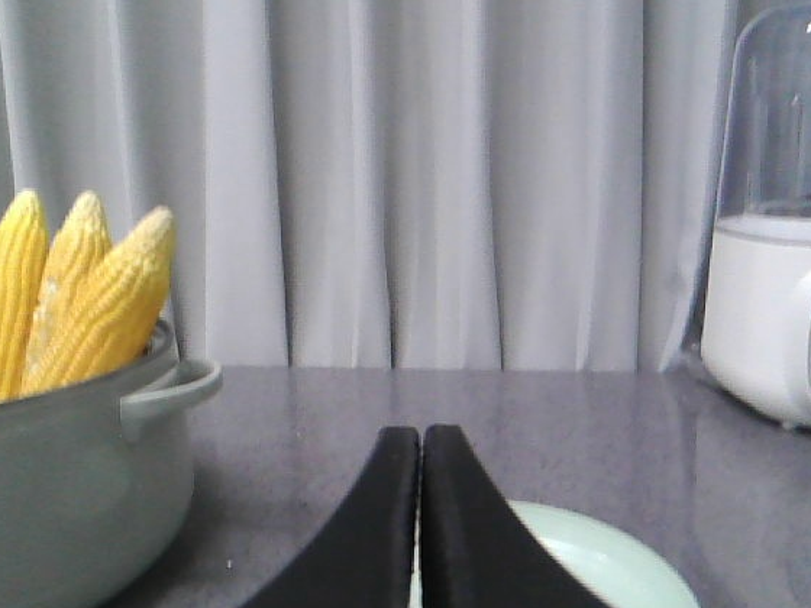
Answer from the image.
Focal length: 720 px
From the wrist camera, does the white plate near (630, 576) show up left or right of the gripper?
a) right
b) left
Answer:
a) right
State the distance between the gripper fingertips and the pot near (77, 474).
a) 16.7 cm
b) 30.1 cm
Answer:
b) 30.1 cm
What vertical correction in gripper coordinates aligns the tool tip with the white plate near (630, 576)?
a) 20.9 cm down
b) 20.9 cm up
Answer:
a) 20.9 cm down
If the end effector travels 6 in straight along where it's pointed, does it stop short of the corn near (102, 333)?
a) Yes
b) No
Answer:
a) Yes
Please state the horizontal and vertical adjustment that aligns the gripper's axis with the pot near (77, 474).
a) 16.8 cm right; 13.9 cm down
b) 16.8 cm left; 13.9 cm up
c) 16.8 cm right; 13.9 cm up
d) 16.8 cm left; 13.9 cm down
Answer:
d) 16.8 cm left; 13.9 cm down
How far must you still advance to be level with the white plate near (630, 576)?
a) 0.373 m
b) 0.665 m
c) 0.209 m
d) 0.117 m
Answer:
c) 0.209 m
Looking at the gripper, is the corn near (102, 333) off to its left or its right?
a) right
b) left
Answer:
b) left
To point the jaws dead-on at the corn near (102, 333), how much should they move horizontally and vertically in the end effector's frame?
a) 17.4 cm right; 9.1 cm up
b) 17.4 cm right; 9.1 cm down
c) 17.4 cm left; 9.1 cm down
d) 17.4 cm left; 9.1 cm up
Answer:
c) 17.4 cm left; 9.1 cm down
